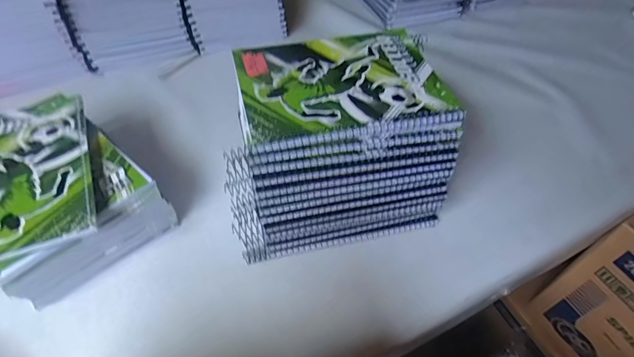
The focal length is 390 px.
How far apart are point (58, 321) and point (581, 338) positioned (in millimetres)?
738

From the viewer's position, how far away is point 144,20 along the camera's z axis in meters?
0.590

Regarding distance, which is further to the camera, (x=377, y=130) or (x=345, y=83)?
(x=345, y=83)

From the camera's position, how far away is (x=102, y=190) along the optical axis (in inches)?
14.84

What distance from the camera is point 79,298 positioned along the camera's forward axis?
377 millimetres

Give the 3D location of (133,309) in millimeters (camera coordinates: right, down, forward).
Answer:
(-176, 126, 373)

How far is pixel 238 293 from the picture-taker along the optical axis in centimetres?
38.6

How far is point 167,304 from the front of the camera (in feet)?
1.233

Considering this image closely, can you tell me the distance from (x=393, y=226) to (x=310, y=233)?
9.6 centimetres

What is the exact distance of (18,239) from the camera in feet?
1.068

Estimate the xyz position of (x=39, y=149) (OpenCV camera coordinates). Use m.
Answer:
(-0.281, -0.030, 0.393)

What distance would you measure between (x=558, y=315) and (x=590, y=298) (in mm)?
85

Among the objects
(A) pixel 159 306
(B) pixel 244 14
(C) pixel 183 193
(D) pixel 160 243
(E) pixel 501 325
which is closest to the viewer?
(A) pixel 159 306

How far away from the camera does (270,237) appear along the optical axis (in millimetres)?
384

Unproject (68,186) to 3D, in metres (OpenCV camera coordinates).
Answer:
(-0.233, 0.007, 0.365)

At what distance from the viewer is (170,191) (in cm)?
47.1

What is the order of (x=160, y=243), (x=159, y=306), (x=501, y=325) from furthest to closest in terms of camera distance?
(x=501, y=325), (x=160, y=243), (x=159, y=306)

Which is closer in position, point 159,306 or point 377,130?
point 377,130

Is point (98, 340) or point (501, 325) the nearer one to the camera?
point (98, 340)

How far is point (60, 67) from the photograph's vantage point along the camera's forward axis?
22.57 inches

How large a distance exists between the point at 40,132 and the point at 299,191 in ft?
0.936

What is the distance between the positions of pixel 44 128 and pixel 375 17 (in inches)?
22.88

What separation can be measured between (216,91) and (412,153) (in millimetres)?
319
